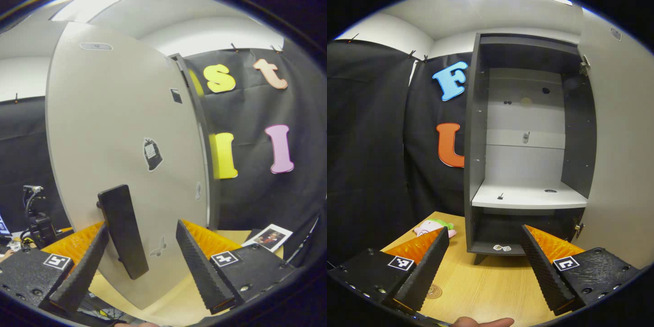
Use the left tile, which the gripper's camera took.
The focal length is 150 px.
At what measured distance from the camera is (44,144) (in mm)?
464

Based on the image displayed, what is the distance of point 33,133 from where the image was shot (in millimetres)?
418

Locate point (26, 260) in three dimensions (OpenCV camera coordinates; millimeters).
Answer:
(-72, 61, 37)

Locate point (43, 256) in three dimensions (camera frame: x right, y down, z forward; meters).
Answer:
(-0.066, 0.060, 0.048)

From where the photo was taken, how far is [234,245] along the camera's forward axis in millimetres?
84

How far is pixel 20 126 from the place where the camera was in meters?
0.365

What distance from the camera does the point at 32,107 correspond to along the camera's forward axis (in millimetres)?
389

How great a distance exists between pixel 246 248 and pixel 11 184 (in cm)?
70.6

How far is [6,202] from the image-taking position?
12.83 inches

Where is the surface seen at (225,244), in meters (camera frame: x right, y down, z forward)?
(0.049, 0.064, 0.088)

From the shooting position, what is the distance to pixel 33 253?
46 millimetres

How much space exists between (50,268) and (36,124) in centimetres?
63.9

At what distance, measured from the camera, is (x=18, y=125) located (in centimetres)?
35.8

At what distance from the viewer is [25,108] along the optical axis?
1.195 ft
